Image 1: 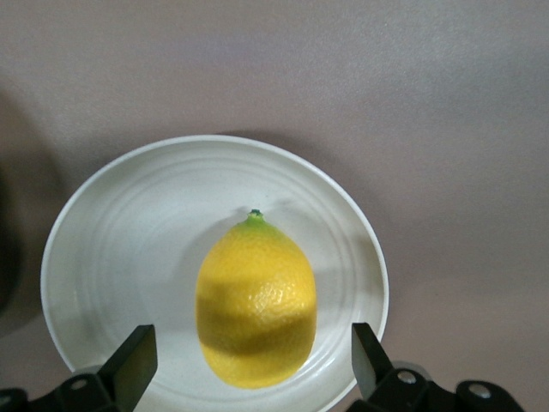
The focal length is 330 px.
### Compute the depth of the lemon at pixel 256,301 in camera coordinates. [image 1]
Around 15.0 centimeters.

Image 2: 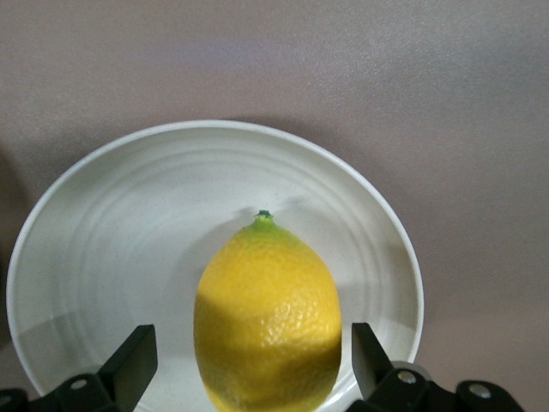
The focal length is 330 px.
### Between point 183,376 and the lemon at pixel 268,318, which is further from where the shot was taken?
Point 183,376.

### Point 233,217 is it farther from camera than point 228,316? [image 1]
Yes.

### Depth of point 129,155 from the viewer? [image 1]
Around 16.9 centimeters.

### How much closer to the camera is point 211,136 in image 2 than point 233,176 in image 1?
4.4 centimeters.

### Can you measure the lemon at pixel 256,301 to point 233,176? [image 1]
Around 7.2 centimeters.

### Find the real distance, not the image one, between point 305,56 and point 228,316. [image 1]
Around 14.0 centimeters.

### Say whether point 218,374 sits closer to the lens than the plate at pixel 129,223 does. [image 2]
Yes.

